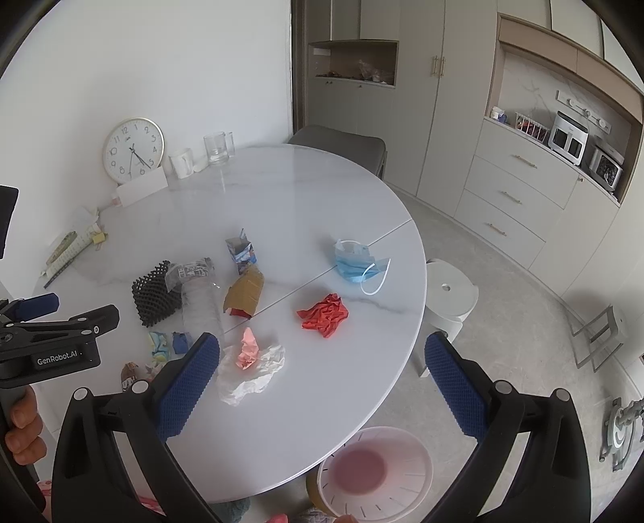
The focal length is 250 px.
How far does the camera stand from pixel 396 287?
444mm

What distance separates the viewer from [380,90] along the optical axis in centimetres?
172.0

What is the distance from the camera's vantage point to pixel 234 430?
26.4 centimetres

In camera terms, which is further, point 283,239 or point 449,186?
point 449,186

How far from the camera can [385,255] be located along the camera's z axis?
50.2 cm

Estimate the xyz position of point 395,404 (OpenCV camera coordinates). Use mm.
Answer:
(324, 606, 922)

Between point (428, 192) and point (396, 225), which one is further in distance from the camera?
point (428, 192)

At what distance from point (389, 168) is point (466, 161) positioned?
77.3 cm

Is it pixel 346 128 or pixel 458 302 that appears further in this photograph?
pixel 346 128

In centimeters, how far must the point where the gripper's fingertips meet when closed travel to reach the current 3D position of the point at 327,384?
23.1

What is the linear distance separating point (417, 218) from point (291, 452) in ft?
6.314

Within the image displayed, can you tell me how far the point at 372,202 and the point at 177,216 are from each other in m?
0.543

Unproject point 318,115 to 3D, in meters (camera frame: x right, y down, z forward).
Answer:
(-0.030, -1.672, 2.416)

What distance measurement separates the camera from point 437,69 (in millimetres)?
1242

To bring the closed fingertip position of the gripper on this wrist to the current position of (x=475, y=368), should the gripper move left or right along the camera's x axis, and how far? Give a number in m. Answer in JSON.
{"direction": "right", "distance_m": 0.057}

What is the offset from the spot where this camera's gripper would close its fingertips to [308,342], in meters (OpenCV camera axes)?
(-0.020, 0.081, 0.237)

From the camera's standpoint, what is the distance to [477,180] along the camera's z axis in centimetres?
150.2

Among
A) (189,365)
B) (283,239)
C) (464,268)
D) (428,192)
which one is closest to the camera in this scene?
(189,365)

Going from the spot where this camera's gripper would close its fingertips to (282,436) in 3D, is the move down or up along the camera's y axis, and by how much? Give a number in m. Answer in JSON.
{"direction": "down", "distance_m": 0.187}

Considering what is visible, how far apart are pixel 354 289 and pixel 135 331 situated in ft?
1.384

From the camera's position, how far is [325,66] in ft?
7.113

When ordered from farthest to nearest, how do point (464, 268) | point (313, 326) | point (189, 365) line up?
1. point (464, 268)
2. point (313, 326)
3. point (189, 365)

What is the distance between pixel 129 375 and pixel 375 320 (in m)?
0.419

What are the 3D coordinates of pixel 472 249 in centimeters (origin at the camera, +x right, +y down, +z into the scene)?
(115.5, -12.1, 164.9)

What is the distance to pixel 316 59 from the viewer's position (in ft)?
6.774

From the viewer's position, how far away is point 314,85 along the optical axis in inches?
87.07

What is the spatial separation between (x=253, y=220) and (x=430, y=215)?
1744 millimetres
